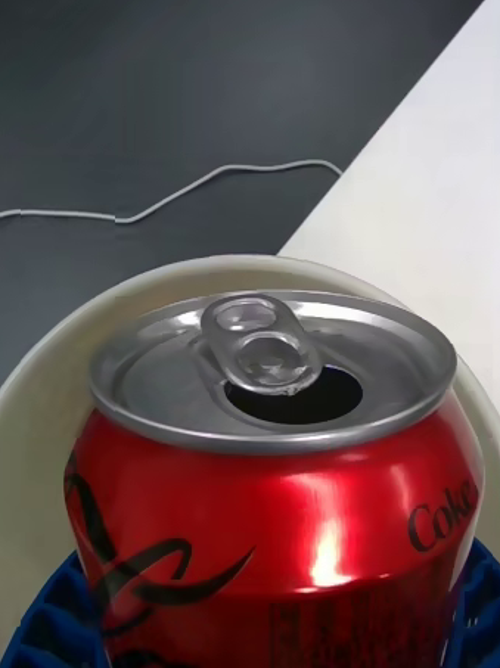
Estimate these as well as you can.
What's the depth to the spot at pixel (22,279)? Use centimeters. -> Approx. 127.9 cm
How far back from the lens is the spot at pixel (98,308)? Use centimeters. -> Approx. 22.7 cm
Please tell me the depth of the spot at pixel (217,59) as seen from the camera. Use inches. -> Approx. 55.3 in
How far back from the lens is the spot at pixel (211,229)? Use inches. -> Approx. 51.6 in
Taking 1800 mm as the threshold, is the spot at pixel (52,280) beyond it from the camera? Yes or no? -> No
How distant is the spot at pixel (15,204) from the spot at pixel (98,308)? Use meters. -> Approx. 1.212 m
